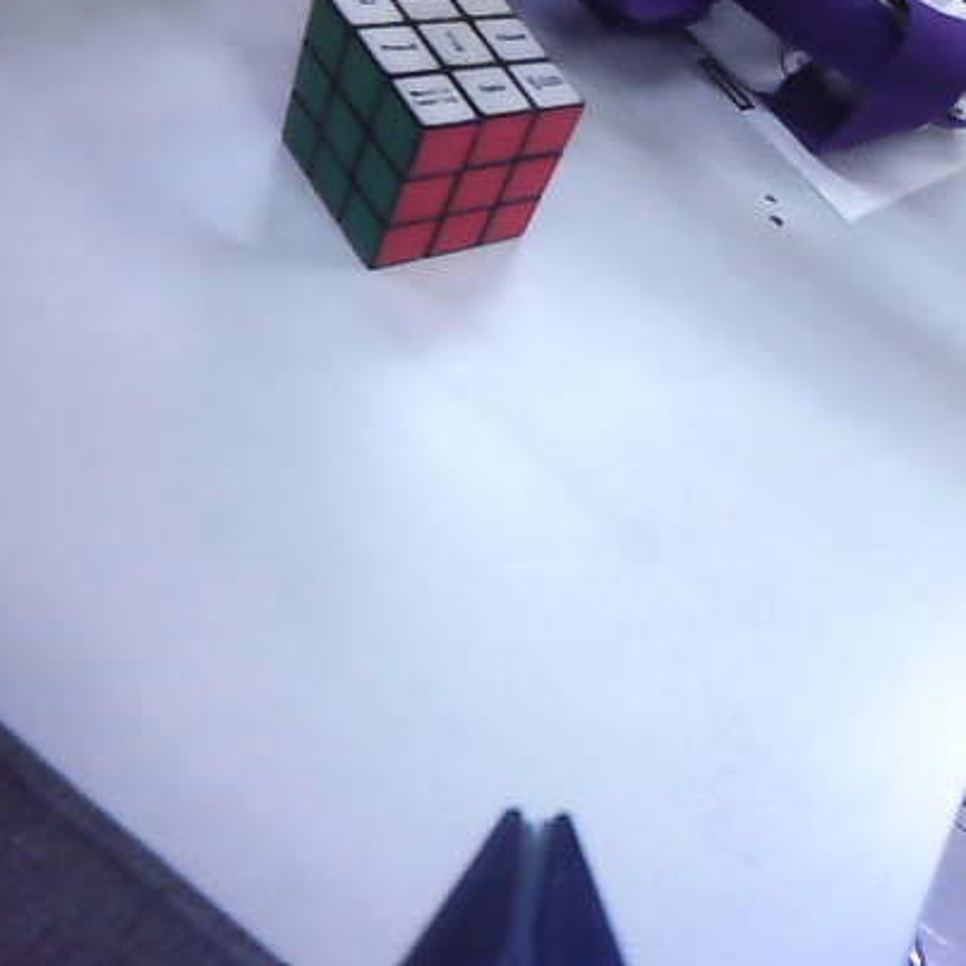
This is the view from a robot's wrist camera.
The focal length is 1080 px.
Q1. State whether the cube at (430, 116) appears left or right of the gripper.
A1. left

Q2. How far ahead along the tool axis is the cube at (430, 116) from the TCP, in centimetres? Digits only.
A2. 21.2

